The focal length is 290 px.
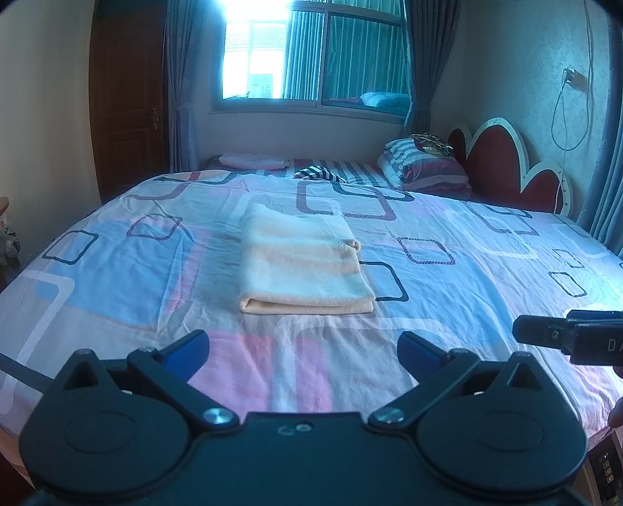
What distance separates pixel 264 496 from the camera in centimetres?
3.8

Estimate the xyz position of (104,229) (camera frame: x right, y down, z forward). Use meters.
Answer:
(-0.420, -0.075, 0.504)

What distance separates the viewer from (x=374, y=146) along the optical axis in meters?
2.248

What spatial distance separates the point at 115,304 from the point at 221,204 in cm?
39.0

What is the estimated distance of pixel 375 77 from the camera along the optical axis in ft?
7.035

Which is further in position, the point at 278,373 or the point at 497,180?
the point at 497,180

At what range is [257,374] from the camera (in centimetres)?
29.3

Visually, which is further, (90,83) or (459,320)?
(90,83)

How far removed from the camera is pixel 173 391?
0.222ft

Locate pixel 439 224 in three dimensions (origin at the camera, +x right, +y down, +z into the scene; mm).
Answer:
(356, -105, 700)

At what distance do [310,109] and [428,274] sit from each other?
2.051m

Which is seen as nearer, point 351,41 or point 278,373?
point 278,373

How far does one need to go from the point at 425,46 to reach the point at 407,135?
82.1 cm

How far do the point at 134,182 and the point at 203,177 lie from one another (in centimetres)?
195.2

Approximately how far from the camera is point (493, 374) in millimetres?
76

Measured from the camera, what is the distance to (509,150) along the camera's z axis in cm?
138.9

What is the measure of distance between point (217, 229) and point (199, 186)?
28.2 cm

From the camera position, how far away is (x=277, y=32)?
6.228 feet

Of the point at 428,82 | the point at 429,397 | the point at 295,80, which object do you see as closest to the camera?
the point at 429,397

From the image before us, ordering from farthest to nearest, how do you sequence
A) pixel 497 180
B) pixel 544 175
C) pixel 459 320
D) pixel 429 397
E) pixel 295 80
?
pixel 295 80 → pixel 497 180 → pixel 544 175 → pixel 459 320 → pixel 429 397

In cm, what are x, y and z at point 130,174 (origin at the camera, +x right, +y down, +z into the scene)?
(-157.9, -81.8, 221.5)

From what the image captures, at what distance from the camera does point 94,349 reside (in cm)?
27.3

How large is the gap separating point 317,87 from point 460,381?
244.2 centimetres
